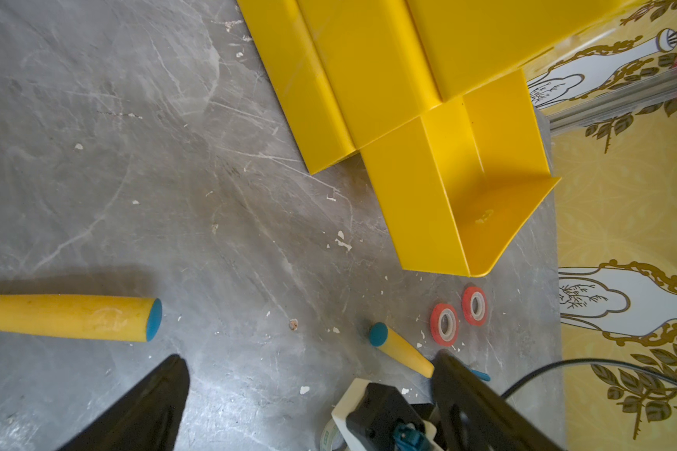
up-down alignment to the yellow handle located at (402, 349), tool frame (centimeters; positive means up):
-16.2
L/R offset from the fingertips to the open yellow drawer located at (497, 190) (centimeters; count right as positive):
21.4
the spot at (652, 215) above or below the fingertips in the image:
above
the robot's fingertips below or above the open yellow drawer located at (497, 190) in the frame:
below
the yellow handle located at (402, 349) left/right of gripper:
right
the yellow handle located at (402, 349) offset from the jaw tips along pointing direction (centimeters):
13.7
